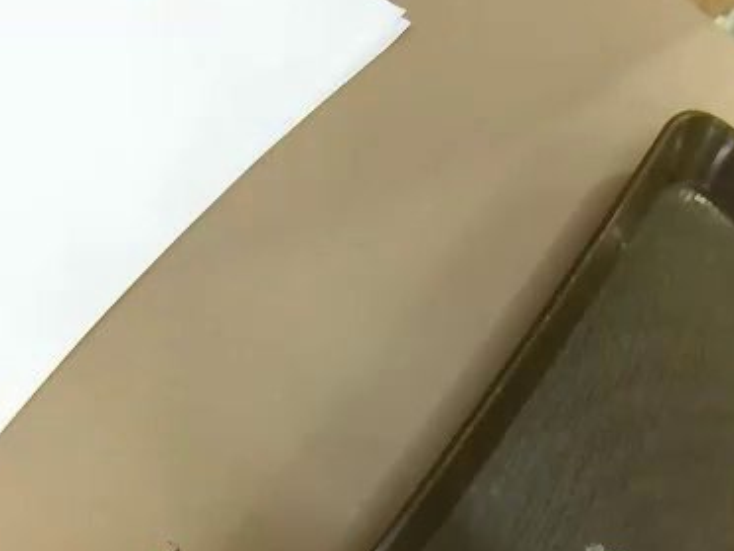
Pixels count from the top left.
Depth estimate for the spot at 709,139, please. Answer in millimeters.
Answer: I'd say 279 millimeters.
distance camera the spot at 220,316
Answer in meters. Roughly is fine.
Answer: Its depth is about 0.26 meters.
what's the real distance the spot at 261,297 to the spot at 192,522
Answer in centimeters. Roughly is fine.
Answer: Approximately 8 centimeters.
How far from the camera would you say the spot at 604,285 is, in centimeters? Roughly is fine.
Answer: I'd estimate 27 centimeters.
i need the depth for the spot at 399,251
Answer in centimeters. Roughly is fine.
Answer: 27 centimeters from the camera.
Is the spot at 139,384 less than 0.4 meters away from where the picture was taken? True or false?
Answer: true
